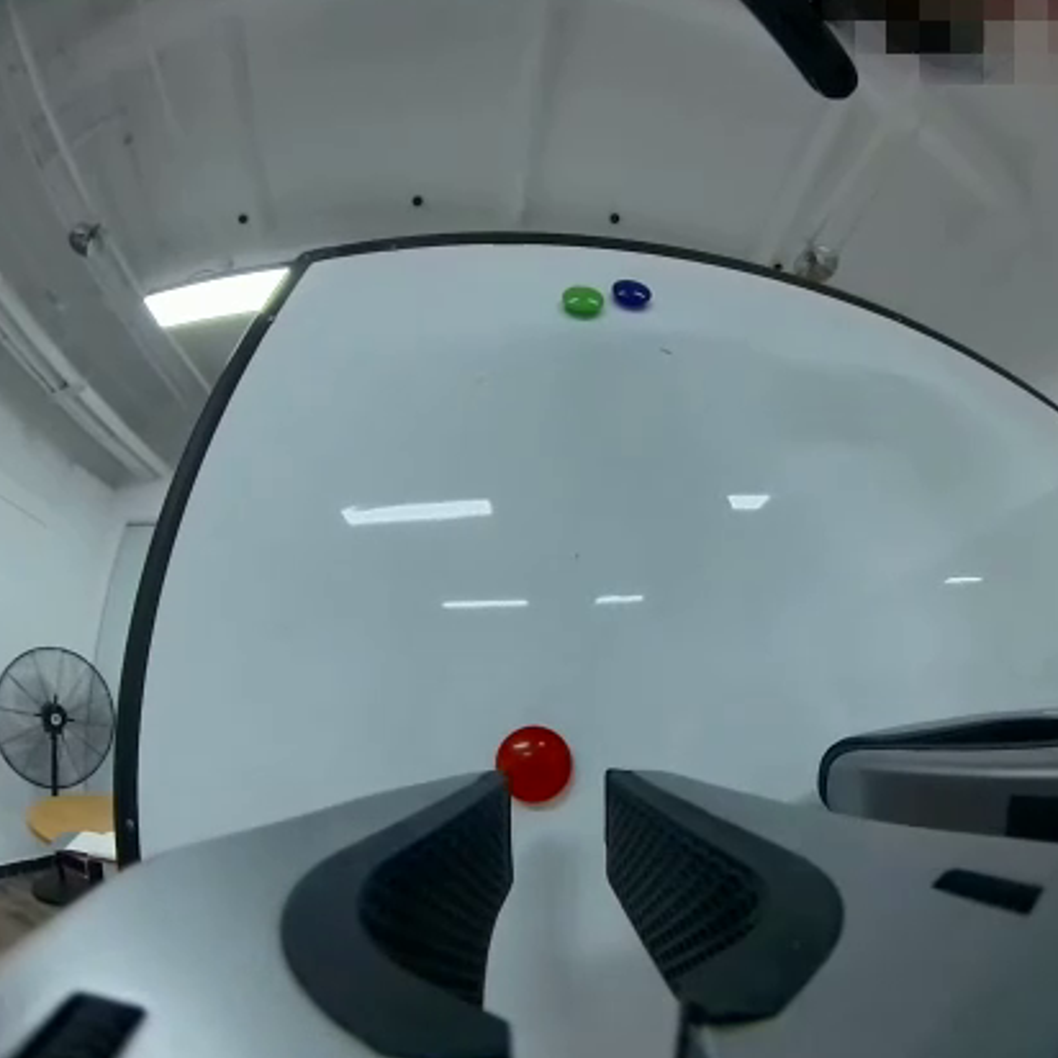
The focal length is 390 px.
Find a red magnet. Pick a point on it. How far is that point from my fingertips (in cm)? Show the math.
Where the fingertips would meet: at (606, 759), depth ≈ 11.0 cm
Red magnet: at (537, 766), depth ≈ 13.9 cm
Forward = object depth − fingertip depth = 13.9 − 11.0 = 2.9 cm
Right of the fingertips ≈ -2.4 cm
Down from the fingertips ≈ 1.7 cm
Total distance = √(forward² + right² + down²) = √(2.9² + (-2.4)² + 1.7²) = 4.1 cm
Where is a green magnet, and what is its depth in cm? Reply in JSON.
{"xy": [584, 304], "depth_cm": 23.2}
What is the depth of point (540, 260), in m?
0.259
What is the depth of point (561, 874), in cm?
13.4
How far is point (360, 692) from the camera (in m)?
0.149
